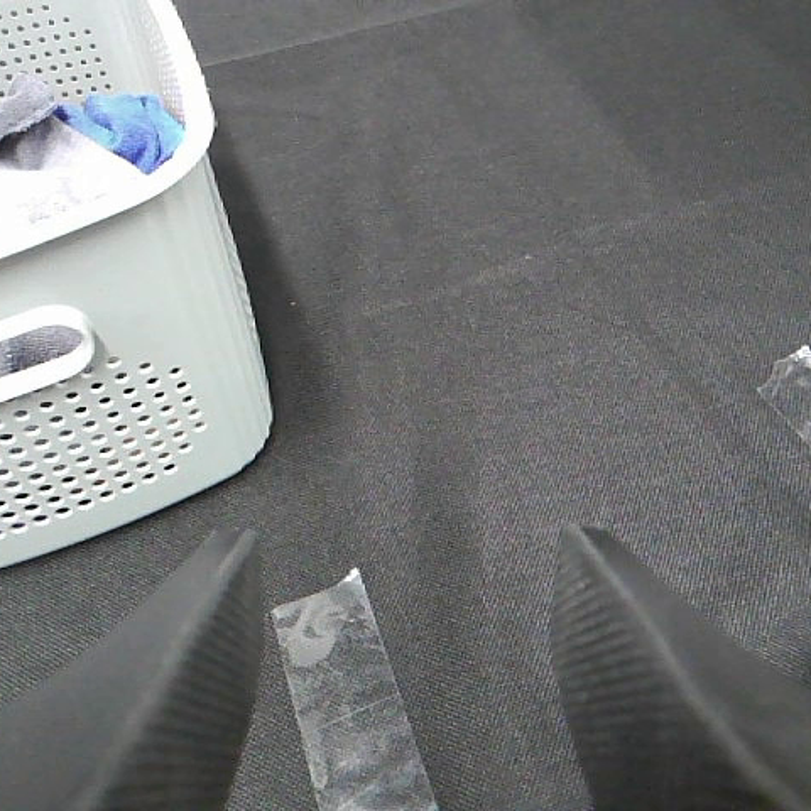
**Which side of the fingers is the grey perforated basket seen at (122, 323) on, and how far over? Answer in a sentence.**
The lateral shift required before the jaws line up with the grey perforated basket is 10.8 centimetres left.

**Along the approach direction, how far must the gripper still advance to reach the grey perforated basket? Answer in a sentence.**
Moving straight along its axis, the tool tip reaches the level of the grey perforated basket after 21.5 centimetres.

